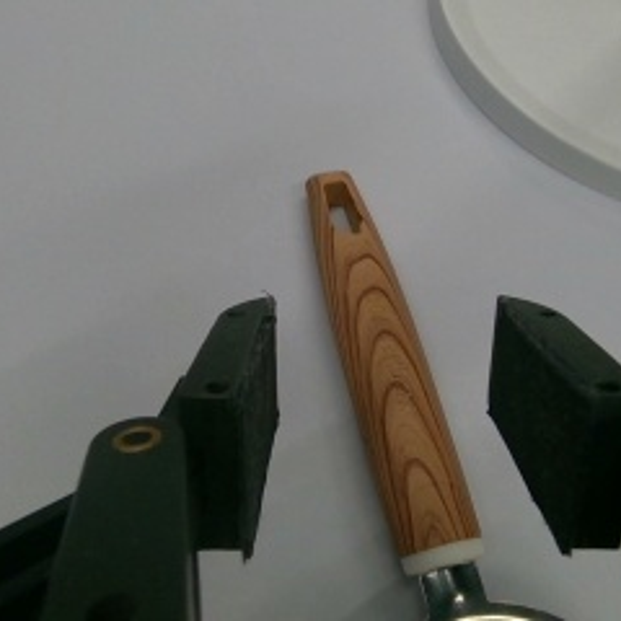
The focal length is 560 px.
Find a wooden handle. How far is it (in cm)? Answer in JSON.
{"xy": [384, 389], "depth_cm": 14.2}
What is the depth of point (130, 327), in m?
0.164
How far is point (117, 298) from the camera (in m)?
0.168
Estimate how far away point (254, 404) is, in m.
0.085
